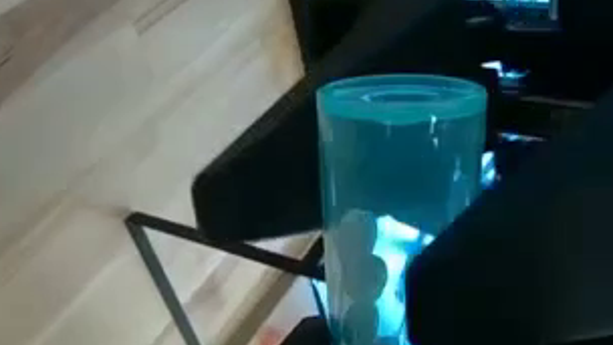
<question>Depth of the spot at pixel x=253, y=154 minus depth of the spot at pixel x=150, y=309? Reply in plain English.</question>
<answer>Roughly -15.0 inches.</answer>
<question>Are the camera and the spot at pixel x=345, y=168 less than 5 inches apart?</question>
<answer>Yes.</answer>
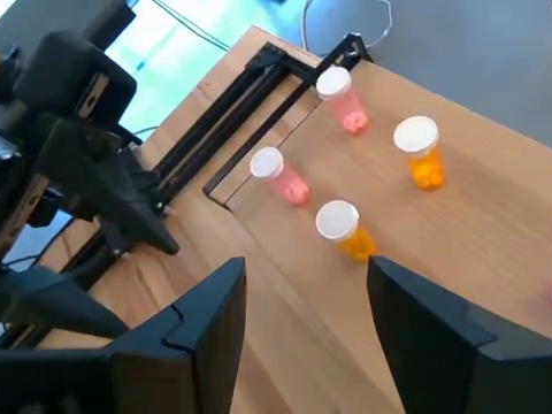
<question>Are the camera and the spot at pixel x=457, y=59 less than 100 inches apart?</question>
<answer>Yes.</answer>
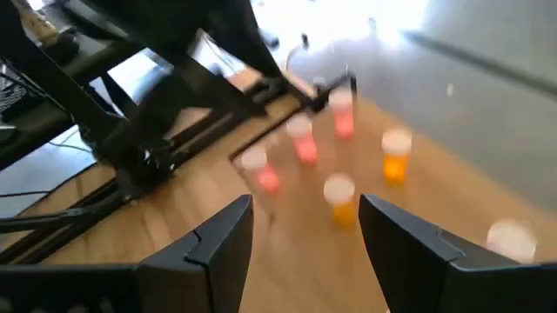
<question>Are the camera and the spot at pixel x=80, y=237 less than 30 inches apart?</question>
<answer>Yes.</answer>
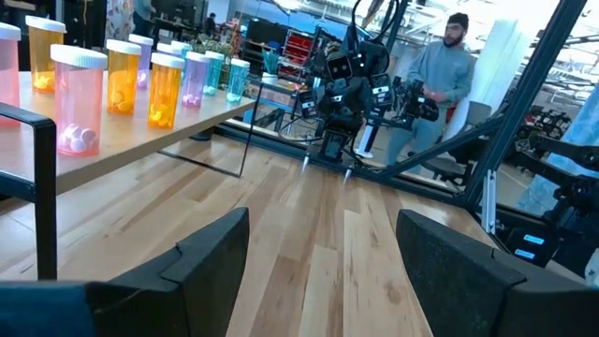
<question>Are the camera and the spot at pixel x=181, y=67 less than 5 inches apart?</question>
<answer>No.</answer>
